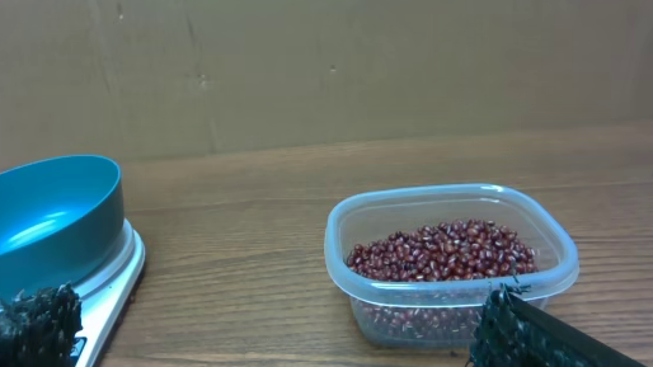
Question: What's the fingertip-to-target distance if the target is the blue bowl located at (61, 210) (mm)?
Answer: About 407 millimeters.

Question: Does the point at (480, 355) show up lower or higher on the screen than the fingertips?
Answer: Lower.

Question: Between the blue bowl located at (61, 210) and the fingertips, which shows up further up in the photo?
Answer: The blue bowl located at (61, 210).

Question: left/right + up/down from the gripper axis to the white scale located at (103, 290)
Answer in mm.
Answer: Left 155 millimeters / down 177 millimeters.

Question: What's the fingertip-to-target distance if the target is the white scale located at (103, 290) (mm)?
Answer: About 309 millimeters.

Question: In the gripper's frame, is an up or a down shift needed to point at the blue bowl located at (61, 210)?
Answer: Down.

